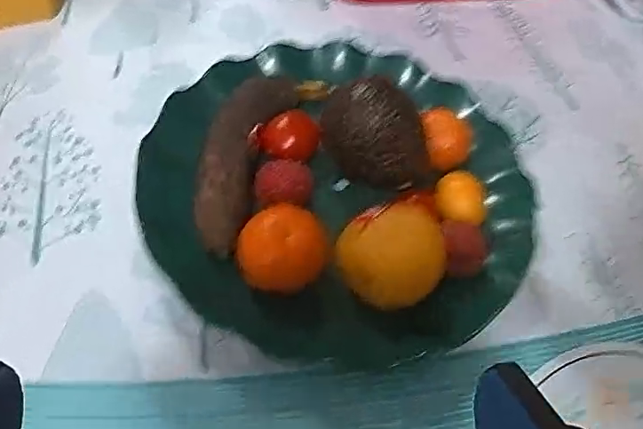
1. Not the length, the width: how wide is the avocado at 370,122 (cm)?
5.8 cm
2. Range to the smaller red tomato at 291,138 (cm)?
31.9 cm
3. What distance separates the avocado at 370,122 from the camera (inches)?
11.6 in
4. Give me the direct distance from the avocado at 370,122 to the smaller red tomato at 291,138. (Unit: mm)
49 mm
